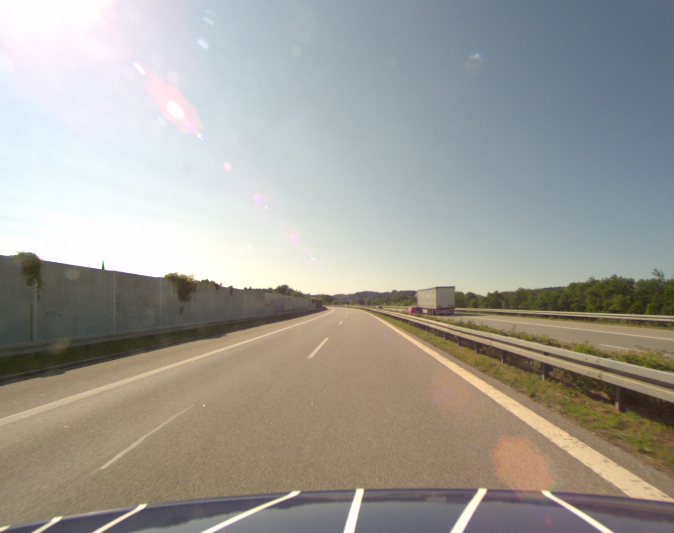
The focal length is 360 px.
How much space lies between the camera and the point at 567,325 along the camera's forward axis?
80.6 ft

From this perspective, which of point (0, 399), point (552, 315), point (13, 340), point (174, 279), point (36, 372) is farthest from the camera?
point (552, 315)

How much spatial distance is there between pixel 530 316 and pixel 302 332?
2649 centimetres

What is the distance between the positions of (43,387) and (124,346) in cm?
621

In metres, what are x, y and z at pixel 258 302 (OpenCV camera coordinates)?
(-8.50, 4.16, 40.90)

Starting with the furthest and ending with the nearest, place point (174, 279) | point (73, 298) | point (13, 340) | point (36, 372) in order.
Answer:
point (174, 279) > point (73, 298) > point (13, 340) > point (36, 372)

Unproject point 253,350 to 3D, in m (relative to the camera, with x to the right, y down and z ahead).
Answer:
(-3.14, 3.26, 13.81)

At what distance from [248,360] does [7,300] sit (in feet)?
24.7

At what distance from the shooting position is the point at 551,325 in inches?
995

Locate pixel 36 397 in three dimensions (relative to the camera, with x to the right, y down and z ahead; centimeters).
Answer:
(-601, 266, 745)

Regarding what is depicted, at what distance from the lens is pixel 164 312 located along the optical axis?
2096 cm

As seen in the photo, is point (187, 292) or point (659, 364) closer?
point (659, 364)

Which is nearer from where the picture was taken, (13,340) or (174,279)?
(13,340)

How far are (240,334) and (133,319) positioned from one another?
586cm

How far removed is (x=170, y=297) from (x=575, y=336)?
22167 millimetres

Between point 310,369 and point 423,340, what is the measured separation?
7115 millimetres

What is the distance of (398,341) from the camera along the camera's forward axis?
1504 cm

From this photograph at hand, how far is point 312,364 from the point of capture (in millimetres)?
10062

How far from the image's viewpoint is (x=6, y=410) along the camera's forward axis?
21.4 feet

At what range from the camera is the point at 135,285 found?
1836cm

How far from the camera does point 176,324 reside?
2221cm

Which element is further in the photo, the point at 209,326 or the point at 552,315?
the point at 552,315

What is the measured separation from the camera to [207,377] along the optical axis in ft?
29.1
